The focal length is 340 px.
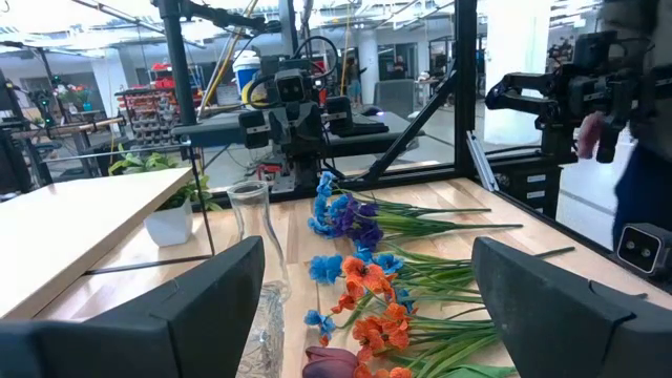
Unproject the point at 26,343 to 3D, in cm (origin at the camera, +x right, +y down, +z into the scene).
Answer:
(-3.2, 1.6, 3.5)

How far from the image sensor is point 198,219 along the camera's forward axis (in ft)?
1.645

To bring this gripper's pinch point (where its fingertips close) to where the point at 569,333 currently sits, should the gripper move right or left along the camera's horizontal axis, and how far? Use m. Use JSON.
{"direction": "right", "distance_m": 0.036}

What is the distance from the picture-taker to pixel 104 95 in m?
3.185

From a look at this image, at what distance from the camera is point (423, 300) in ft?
1.050

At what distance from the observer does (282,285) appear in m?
0.349

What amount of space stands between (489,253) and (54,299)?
0.437m

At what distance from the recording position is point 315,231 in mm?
449

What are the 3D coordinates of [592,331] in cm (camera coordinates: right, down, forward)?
(4.7, 2.6, 6.2)

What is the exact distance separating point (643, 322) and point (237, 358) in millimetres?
85

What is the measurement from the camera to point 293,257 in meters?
0.393

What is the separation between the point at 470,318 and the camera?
29.3 cm

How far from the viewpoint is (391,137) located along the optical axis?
76.0 centimetres

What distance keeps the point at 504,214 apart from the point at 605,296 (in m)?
0.415

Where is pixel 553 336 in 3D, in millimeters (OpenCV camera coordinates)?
(46, 31, 72)

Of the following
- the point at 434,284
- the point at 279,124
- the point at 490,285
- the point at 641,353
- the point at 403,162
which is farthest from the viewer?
the point at 403,162

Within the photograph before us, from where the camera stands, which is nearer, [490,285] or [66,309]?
[490,285]

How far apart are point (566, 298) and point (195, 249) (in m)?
0.421

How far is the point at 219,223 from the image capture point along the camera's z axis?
0.486 meters

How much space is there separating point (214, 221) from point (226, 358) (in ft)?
1.452

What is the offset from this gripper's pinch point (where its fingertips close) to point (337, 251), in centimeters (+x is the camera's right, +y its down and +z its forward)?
(-1.2, 5.1, 29.4)

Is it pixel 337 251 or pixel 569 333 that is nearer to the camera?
pixel 569 333

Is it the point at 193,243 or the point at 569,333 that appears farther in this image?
the point at 193,243

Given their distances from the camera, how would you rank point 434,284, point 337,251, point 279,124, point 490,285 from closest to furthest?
point 490,285 < point 434,284 < point 337,251 < point 279,124

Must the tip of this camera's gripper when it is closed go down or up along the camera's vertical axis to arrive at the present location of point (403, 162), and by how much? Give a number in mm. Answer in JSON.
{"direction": "up", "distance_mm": 77}

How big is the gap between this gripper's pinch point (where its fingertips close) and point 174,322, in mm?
64

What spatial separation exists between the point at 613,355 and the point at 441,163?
60.3 cm
